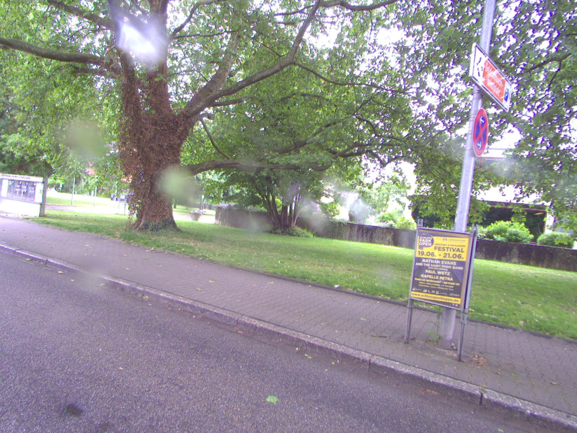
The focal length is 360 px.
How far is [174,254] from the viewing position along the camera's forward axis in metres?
9.85

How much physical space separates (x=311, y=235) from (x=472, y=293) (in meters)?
22.1

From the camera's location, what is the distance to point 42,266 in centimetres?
742

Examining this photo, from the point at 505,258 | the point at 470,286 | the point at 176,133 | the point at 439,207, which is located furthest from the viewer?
the point at 505,258

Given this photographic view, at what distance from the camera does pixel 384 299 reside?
717 centimetres

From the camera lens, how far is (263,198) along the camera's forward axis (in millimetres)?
27224

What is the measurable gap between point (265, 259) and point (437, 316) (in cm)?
491

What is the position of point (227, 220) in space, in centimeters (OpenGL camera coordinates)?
(-518, -35, -2985)

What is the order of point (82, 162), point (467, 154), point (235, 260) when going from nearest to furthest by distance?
point (467, 154) → point (235, 260) → point (82, 162)

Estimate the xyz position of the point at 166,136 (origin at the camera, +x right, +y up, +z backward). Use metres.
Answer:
(-4.60, 2.88, -13.21)

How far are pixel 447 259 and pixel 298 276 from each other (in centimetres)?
420

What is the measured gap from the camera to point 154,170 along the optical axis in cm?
1285

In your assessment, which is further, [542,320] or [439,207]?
[439,207]

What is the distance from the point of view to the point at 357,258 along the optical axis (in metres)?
14.1

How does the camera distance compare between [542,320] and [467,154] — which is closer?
[467,154]

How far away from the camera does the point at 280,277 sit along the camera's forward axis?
27.1ft

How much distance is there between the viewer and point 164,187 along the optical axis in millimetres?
13210

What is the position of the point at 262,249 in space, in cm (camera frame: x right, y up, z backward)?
(-97, -118, -1304)

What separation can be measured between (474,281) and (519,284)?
911 cm

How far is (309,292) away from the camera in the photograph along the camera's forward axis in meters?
7.25

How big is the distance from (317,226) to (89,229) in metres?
17.5

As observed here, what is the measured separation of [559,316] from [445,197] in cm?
1007

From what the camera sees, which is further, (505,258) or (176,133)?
(505,258)
